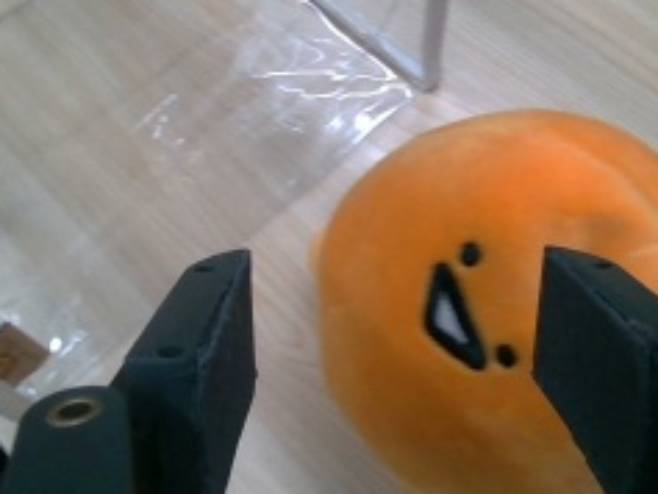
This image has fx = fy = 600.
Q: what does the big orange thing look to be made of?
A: Soft plush fabric
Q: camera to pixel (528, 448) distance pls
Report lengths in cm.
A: 15.1
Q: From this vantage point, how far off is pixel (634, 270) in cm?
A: 13.5
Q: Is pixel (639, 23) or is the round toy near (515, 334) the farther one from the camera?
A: pixel (639, 23)
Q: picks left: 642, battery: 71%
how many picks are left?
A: 642 picks
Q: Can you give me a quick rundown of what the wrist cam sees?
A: A round orange plush with a simple stitched face sits on a light wood-grain surface, with dark gripper fingers at the left and right edges. Clear plastic film lies towards the upper left, near a grey metallic-looking bar at the top. A small brown object is partly visible at the left edge.
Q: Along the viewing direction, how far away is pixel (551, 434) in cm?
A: 14.5
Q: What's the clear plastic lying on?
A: It's lying on the light wood-grain surface.
